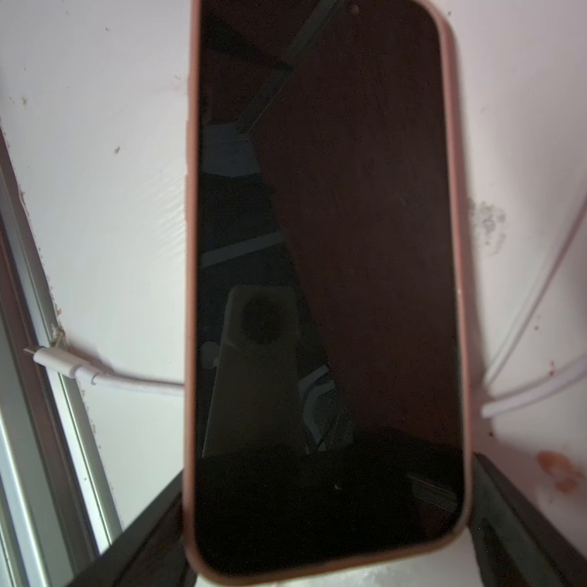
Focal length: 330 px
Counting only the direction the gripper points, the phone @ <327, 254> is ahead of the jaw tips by 1.0 in.
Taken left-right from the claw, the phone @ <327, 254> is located 0.1 in left.
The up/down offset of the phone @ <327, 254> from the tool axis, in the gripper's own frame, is 2.1 in up.
